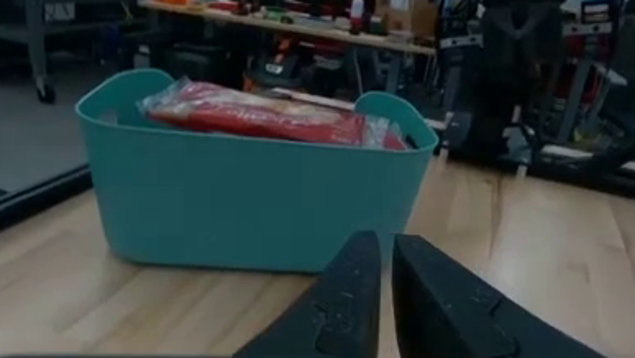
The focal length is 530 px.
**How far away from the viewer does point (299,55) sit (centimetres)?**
292.0 centimetres

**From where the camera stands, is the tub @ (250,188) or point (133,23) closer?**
the tub @ (250,188)

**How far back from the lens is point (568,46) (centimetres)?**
52.7 centimetres

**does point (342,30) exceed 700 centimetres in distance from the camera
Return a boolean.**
false

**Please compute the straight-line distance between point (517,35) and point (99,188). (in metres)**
0.403 metres

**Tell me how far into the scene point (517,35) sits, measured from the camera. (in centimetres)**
51.2 centimetres

